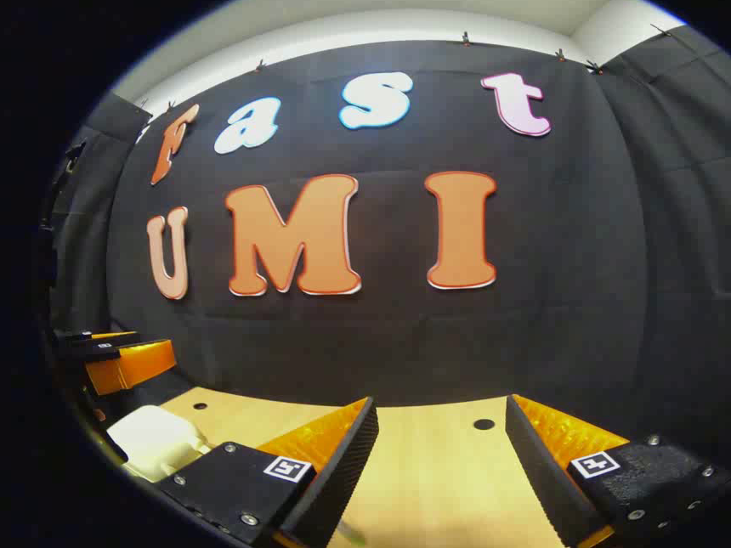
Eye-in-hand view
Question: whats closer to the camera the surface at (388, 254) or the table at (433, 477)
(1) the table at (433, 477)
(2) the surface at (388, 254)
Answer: 1

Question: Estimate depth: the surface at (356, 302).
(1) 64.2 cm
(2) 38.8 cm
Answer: 1

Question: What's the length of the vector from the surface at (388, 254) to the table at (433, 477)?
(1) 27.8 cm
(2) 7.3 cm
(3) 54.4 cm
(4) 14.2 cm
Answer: 3

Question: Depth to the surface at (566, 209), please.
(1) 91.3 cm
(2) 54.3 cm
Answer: 2

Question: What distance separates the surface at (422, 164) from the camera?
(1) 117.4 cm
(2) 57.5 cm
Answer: 2

